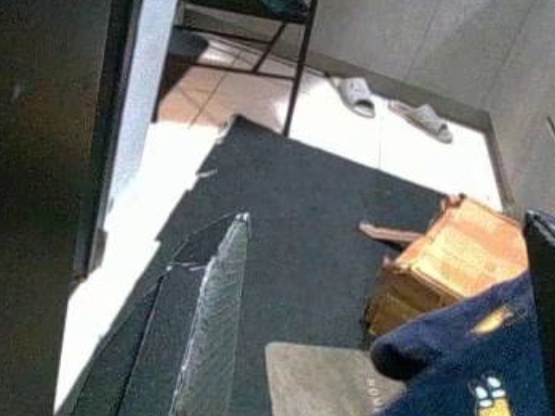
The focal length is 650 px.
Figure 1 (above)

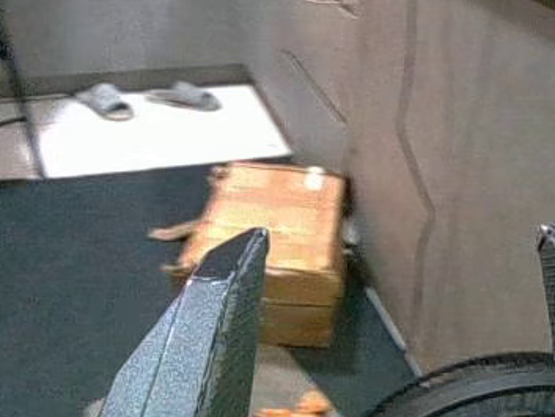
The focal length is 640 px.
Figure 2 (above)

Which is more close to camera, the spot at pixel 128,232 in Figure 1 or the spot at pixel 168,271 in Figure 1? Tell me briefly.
Going with the spot at pixel 168,271 in Figure 1.
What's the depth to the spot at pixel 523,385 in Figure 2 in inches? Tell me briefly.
About 17.2 in from the camera.
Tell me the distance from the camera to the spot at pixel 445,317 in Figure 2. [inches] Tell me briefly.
Its depth is about 40.6 in.
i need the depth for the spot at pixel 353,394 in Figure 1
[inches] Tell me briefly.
It's about 45.8 in away.
